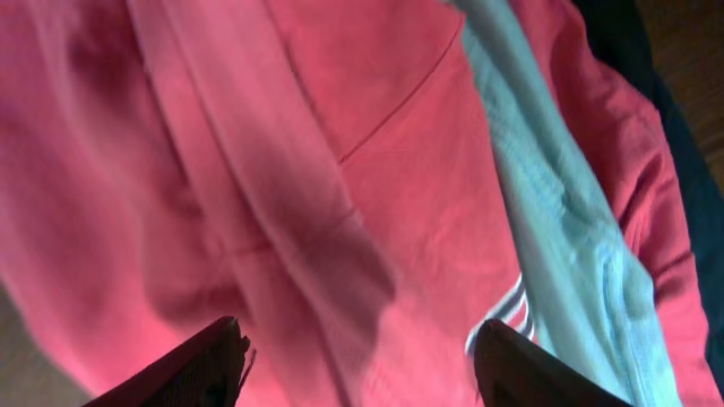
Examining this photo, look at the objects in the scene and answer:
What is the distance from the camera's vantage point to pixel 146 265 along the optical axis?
14.3cm

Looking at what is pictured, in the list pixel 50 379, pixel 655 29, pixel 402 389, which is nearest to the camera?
pixel 402 389

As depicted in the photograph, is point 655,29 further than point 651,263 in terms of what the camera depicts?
Yes

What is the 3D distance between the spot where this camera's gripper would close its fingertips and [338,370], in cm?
5.4

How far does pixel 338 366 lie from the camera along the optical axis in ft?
0.457

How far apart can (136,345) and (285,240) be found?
0.353 ft

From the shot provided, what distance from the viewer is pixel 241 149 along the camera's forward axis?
5.45 inches

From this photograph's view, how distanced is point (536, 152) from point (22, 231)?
9.84 inches

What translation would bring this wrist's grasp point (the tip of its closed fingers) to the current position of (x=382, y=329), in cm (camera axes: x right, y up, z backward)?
(0.9, -1.2, -4.2)

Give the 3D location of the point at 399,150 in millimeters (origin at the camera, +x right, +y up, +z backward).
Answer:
(17, 22, -155)

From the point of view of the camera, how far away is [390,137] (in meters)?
0.155

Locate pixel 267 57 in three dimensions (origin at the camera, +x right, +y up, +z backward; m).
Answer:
(-0.036, 0.057, -0.142)

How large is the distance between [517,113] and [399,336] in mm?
108

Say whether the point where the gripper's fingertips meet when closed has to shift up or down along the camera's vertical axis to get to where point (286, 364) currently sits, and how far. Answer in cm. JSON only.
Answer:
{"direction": "down", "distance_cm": 2.8}

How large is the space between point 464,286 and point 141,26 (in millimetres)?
160

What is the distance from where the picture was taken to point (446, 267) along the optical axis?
0.146m

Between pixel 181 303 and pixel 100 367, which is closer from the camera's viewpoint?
pixel 181 303

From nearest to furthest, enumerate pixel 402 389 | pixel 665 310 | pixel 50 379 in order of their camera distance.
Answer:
pixel 402 389, pixel 665 310, pixel 50 379

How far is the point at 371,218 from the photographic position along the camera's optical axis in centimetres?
14.7

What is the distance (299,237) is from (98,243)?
11.6 cm

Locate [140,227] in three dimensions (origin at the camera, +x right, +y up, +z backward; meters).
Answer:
(-0.085, -0.010, -0.142)

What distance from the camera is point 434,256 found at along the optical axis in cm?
14.6

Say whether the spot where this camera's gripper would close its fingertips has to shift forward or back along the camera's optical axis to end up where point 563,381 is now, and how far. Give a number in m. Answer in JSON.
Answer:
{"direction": "back", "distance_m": 0.033}

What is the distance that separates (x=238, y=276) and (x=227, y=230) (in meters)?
0.018

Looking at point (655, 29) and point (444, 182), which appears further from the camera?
point (655, 29)

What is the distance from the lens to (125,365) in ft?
0.585

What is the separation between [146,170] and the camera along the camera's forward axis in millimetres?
142
